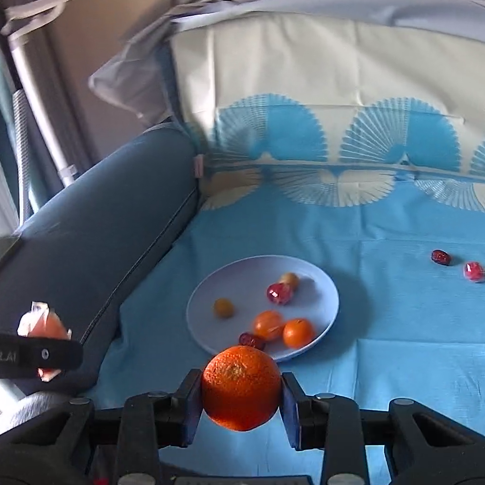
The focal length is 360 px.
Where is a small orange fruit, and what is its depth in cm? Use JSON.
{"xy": [268, 324], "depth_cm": 41.9}
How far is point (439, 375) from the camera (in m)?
0.348
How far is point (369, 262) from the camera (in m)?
0.519
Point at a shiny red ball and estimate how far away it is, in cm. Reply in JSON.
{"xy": [278, 292], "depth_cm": 46.6}
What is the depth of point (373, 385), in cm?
36.1
